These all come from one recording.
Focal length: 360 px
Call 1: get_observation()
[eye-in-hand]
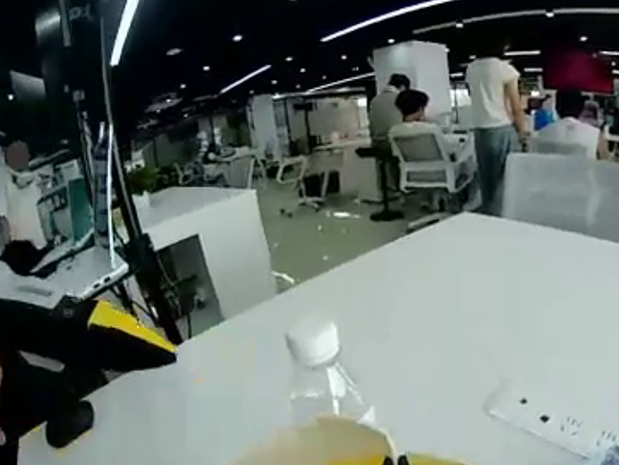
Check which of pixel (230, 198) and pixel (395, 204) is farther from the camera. Seen from the camera, of pixel (230, 198) and pixel (395, 204) the further one is pixel (395, 204).
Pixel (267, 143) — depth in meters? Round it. The distance from the camera to pixel (267, 143) is 5.9 metres.
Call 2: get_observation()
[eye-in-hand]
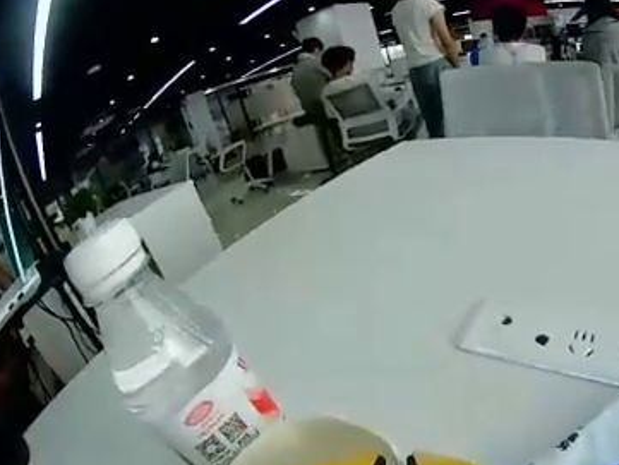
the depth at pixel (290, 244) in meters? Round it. Pixel (290, 244) sits 0.5 metres from the camera.
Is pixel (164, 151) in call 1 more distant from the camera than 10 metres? nope
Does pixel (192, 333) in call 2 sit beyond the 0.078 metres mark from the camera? yep
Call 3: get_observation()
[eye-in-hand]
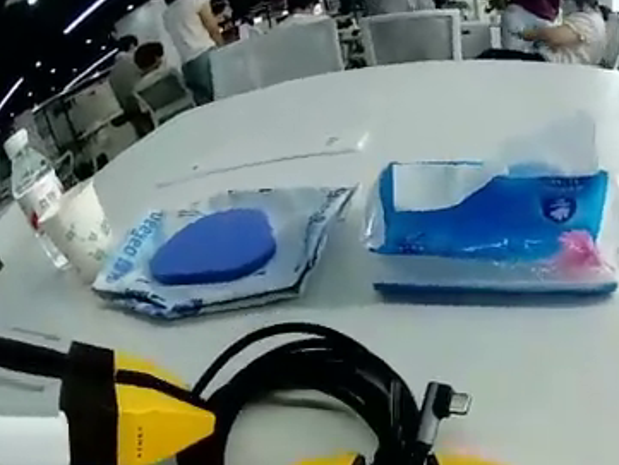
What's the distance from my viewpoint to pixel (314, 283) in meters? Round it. The z-distance from the camera to pixel (314, 283) is 0.2 metres.
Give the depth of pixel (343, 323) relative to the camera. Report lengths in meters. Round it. The camera depth at pixel (343, 323) is 0.2 metres.
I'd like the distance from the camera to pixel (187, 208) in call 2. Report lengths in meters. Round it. The camera sees pixel (187, 208) in call 2 at a depth of 1.9 metres.
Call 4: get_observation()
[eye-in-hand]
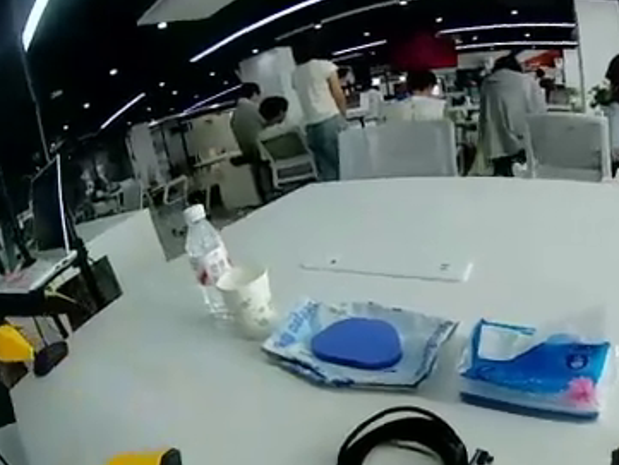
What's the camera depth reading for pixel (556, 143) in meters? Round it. From the look of it, pixel (556, 143) is 1.7 metres from the camera.
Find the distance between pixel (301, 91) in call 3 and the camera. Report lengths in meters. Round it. The distance from the camera to pixel (301, 91) in call 3 is 0.8 metres.
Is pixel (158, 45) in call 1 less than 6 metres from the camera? yep
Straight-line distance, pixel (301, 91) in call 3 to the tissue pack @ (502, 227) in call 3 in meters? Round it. Measured point to point, pixel (301, 91) in call 3 and the tissue pack @ (502, 227) in call 3 are 0.7 metres apart.
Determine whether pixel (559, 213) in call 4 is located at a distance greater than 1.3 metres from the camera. nope
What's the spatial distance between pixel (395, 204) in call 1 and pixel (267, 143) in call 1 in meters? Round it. A straight line from pixel (395, 204) in call 1 to pixel (267, 143) in call 1 would be 2.7 metres long.
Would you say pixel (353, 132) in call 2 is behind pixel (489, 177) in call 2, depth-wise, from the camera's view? yep
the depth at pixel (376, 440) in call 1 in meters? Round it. The photo places pixel (376, 440) in call 1 at a depth of 0.1 metres.
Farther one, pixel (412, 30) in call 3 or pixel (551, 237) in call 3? Seen from the camera, of pixel (412, 30) in call 3 and pixel (551, 237) in call 3 the further one is pixel (412, 30) in call 3.
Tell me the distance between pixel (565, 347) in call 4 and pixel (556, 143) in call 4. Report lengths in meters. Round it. Pixel (556, 143) in call 4 lies at a distance from pixel (565, 347) in call 4 of about 2.0 metres.
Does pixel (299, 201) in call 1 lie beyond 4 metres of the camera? yep
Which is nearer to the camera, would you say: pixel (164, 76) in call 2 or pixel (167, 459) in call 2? Looking at pixel (164, 76) in call 2 and pixel (167, 459) in call 2, what sits nearer the lens is pixel (167, 459) in call 2.
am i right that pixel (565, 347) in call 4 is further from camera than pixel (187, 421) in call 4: nope
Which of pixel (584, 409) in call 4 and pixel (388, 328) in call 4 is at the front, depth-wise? Depth-wise, of pixel (584, 409) in call 4 and pixel (388, 328) in call 4, the nearer is pixel (584, 409) in call 4.
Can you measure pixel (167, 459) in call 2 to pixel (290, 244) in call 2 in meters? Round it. The Euclidean distance from pixel (167, 459) in call 2 to pixel (290, 244) in call 2 measures 0.4 metres.
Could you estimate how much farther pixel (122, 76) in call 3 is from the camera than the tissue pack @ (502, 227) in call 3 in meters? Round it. With the tissue pack @ (502, 227) in call 3 set to zero depth, pixel (122, 76) in call 3 sits at 2.7 metres.
